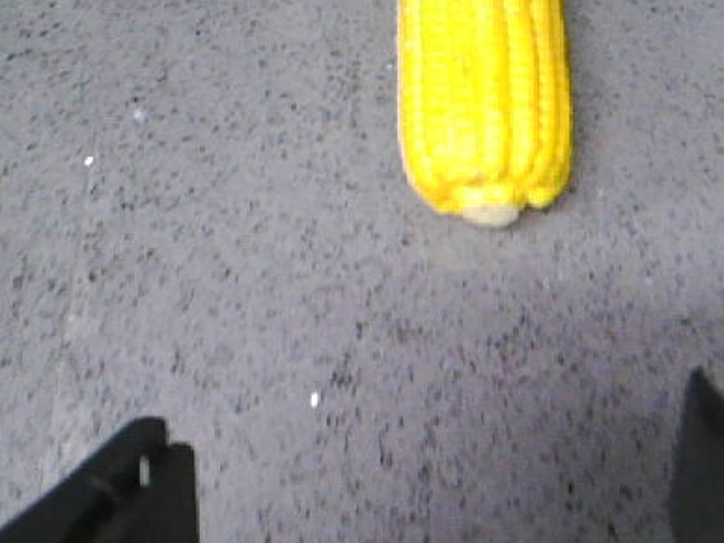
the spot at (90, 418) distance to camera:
0.278 meters
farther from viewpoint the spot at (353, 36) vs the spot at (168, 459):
the spot at (353, 36)
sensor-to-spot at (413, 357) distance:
0.278 meters
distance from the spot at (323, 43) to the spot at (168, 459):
0.226 meters
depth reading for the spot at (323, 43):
0.311 meters
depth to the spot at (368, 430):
0.273 meters
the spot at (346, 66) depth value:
0.308 meters
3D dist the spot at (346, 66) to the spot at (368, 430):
0.121 meters
